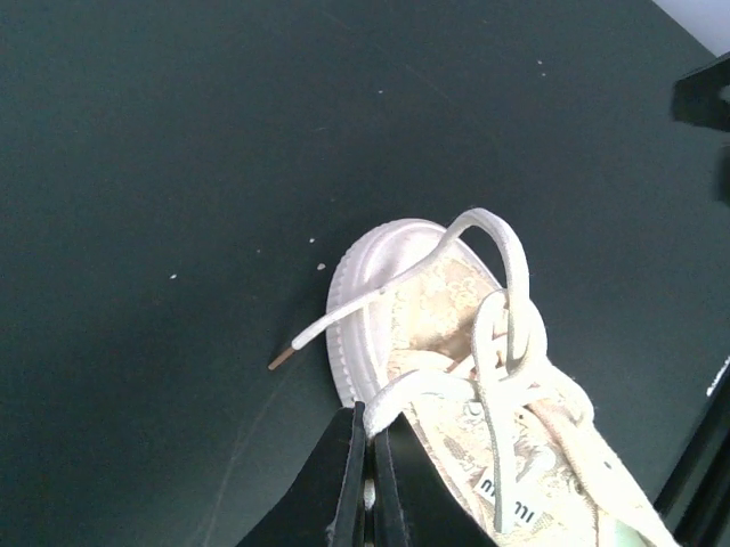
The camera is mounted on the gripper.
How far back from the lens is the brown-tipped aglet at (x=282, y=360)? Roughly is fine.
23 cm
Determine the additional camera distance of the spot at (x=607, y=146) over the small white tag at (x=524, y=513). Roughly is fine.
19 cm
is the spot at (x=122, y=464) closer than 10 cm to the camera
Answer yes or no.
no
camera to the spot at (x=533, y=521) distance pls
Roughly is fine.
17 cm
